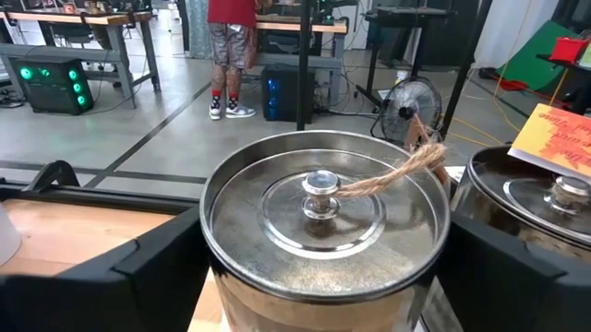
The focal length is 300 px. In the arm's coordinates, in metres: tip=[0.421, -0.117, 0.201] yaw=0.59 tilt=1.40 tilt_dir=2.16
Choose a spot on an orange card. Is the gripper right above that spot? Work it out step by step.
Orange card: at (552, 142)
Spot straight below the gripper: (323, 215)
Gap right in the image ≈ 0.111 m
Gap up in the image ≈ 0.041 m
Image right, in the arm's axes = (cos(yaw), sin(yaw)) = (cos(0.59), sin(0.59)) = (0.831, 0.556)
Image up, in the arm's axes = (-sin(yaw), cos(yaw)) = (-0.556, 0.831)
Move = gap right · image right + gap up · image up = 0.111 · (0.831, 0.556) + 0.041 · (-0.556, 0.831) = (0.069, 0.096) m
New position = tip + move = (0.421, -0.117) + (0.069, 0.096) = (0.490, -0.021) m
Length of the move = √(0.069² + 0.096²) = 0.118 m
Lined up (within 0.02 m)? 0.118 ≥ 0.02, so no
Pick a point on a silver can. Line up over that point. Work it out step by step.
Silver can: at (323, 258)
Spot straight below the gripper: (323, 215)
Gap right in the image ≈ -0.002 m
Gap up in the image ≈ -0.026 m
Image right, in the arm's axes = (cos(yaw), sin(yaw)) = (cos(0.59), sin(0.59)) = (0.831, 0.556)
Image up, in the arm's axes = (-sin(yaw), cos(yaw)) = (-0.556, 0.831)
Move = gap right · image right + gap up · image up = -0.002 · (0.831, 0.556) + (-0.026) · (-0.556, 0.831) = (0.013, -0.023) m
New position = tip + move = (0.421, -0.117) + (0.013, -0.023) = (0.434, -0.140) m
Length of the move = √(0.013² + (-0.023)²) = 0.026 m
Lined up before moving (within 0.02 m)? 0.026 ≥ 0.02, so no
